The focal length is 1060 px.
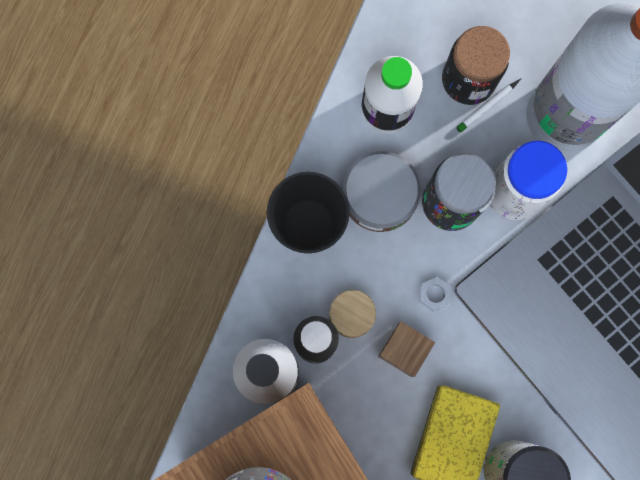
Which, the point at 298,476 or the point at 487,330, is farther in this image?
the point at 487,330

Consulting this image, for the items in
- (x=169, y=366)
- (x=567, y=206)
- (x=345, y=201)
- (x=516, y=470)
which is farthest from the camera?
(x=169, y=366)

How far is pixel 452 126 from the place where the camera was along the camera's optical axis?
1185 mm

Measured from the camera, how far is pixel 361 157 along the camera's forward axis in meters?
1.146

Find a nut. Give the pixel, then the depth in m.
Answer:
(444, 288), 1.142 m

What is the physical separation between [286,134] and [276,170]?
69mm

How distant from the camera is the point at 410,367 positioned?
1105 mm

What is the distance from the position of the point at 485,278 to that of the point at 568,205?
0.123 m

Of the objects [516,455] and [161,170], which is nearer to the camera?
[516,455]

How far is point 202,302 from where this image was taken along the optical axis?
1864mm

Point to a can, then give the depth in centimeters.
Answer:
[381,191], 113.8 centimeters

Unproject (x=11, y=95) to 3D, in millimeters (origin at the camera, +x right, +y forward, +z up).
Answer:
(-559, 1914, 262)

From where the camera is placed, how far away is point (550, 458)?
1015 mm

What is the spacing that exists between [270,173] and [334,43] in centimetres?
26.9

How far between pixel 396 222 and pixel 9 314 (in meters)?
0.970

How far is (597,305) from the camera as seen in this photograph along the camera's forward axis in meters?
1.146

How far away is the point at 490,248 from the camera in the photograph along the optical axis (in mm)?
1166

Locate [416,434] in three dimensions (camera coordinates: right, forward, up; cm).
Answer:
(10.4, 113.7, -21.0)

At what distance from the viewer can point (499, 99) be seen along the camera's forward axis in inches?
46.53
